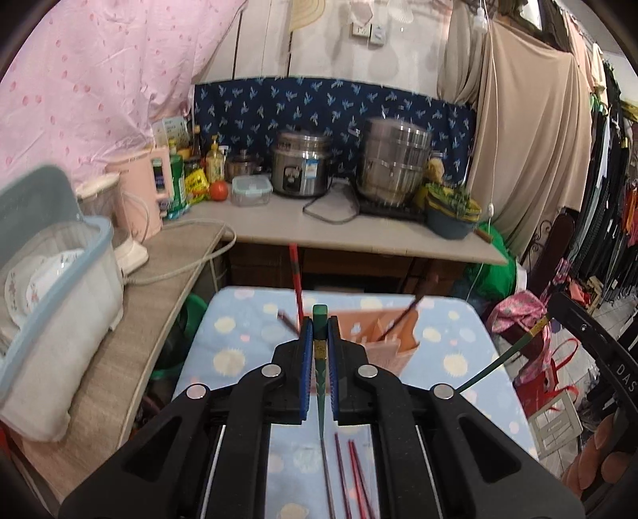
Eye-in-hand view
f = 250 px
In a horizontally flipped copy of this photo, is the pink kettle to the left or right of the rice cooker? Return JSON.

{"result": "right"}

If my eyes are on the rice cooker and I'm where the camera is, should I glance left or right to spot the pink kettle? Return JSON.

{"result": "left"}

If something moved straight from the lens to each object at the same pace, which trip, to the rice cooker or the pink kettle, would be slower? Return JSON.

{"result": "the rice cooker"}

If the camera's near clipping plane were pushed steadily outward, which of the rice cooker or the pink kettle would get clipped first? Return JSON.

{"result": "the pink kettle"}

